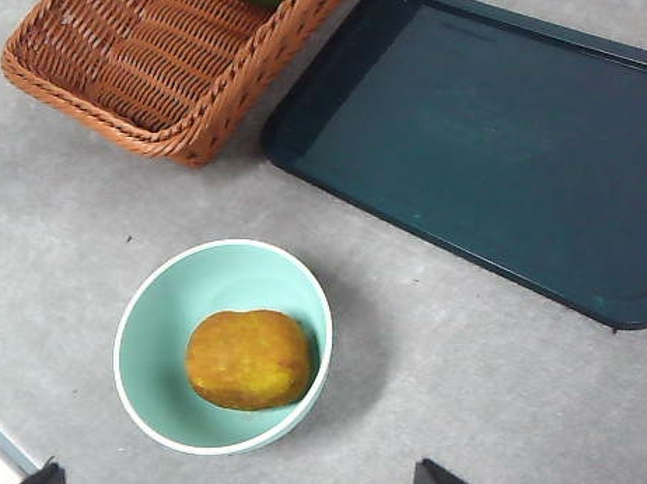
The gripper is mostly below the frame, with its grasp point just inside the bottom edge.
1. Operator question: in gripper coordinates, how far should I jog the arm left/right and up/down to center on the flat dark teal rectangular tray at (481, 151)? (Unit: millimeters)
The gripper should go 145 millimeters right and 35 millimeters up.
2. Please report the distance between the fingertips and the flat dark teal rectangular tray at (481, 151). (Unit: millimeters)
That's about 327 millimeters.
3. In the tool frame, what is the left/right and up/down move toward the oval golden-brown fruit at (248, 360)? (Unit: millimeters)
To center the oval golden-brown fruit at (248, 360) on the tool axis, the gripper moves 4 millimeters right and 62 millimeters down.
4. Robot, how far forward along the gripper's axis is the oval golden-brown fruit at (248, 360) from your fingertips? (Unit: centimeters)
The oval golden-brown fruit at (248, 360): 19.9 centimeters.
